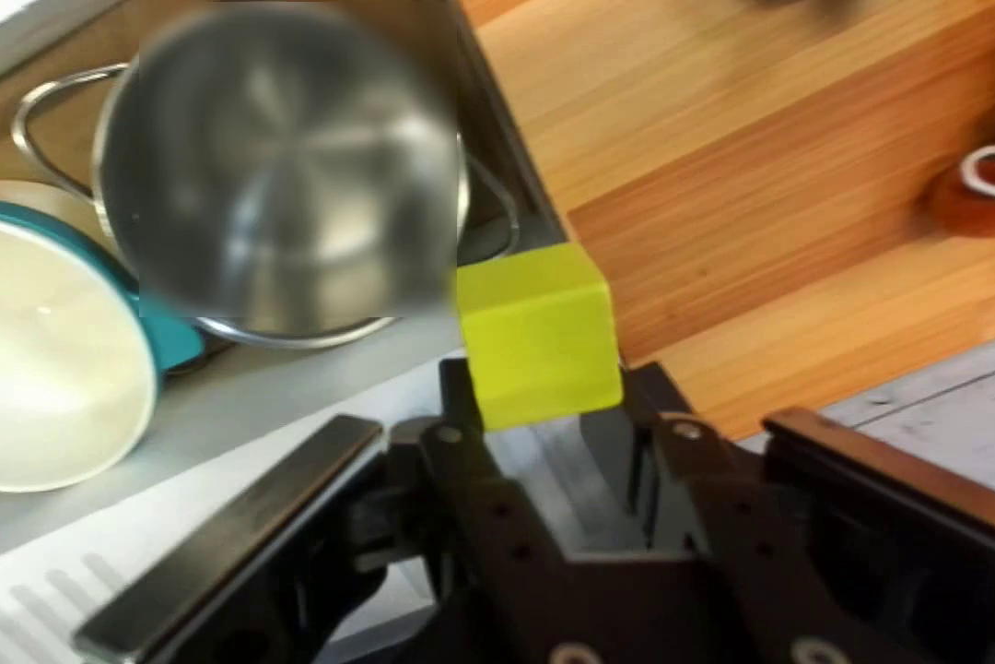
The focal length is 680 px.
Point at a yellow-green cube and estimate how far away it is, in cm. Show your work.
Location: (542, 342)
Endpoints: (466, 350), (615, 319)
Size in the image = √((615 − 466)² + (350 − 319)²) = 152 px
True size ≈ 3.0 cm
Distance from the camera = focal length × true size / size in the image = 680 × 3.0 / 152 = 13.4 cm
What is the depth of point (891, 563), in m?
0.10
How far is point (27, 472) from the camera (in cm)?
29.1
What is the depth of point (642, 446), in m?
0.13
